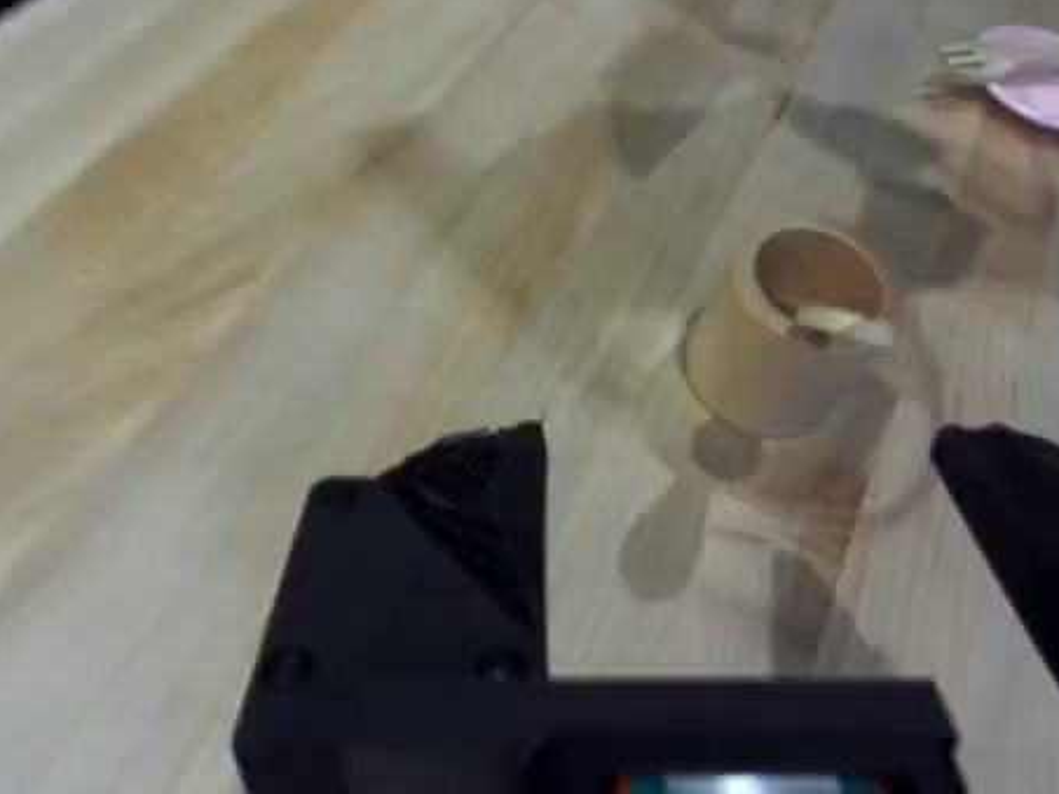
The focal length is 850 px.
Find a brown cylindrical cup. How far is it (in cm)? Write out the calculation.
Location: (767, 373)
Edges: (725, 420), (851, 243)
Span in pixels = sqrt((851 - 725)^2 + (420 - 243)^2) = 217 px
True span ≈ 7.6 cm
Depth = focal length * true span / span in pixels = 850 * 7.6 / 217 = 29.8 cm
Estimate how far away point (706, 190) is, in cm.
37.8
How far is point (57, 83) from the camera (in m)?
0.359
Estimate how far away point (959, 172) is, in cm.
40.8
